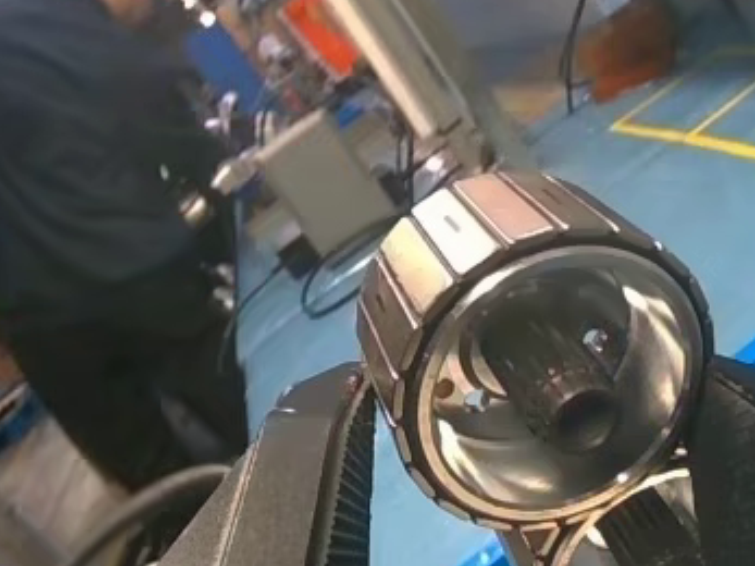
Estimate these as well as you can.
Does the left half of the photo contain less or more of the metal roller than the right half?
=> Less
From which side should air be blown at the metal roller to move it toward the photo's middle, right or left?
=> Right
